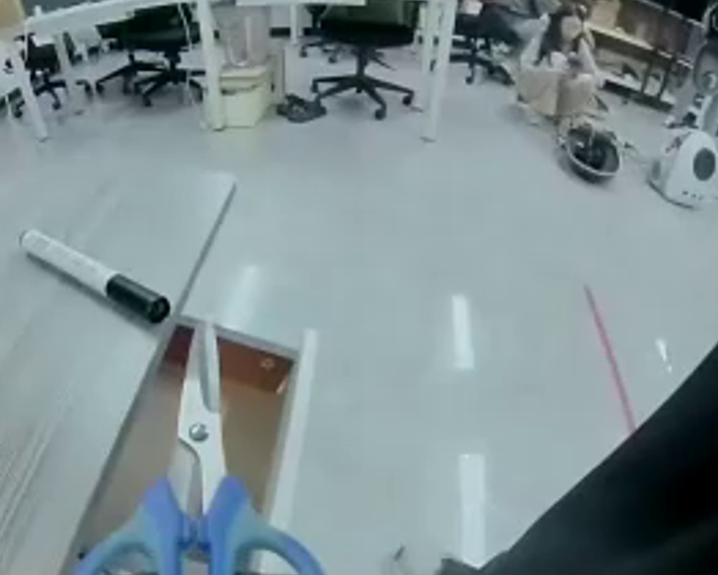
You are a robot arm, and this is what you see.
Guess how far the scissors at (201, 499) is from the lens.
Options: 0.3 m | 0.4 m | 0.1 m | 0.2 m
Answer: 0.1 m
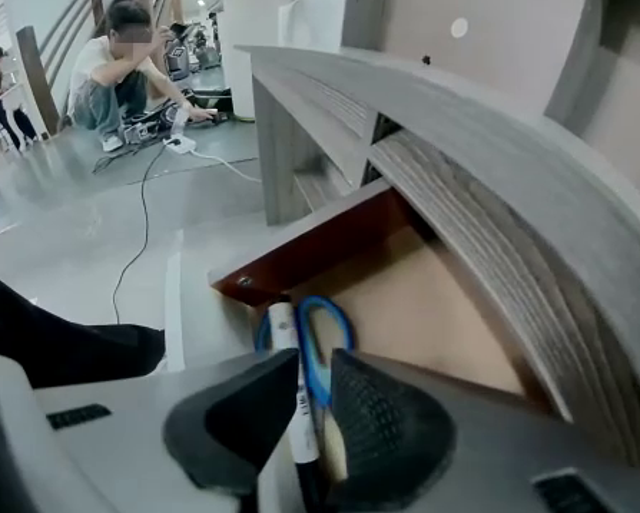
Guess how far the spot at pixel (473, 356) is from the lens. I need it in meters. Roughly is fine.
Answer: 0.1 m.
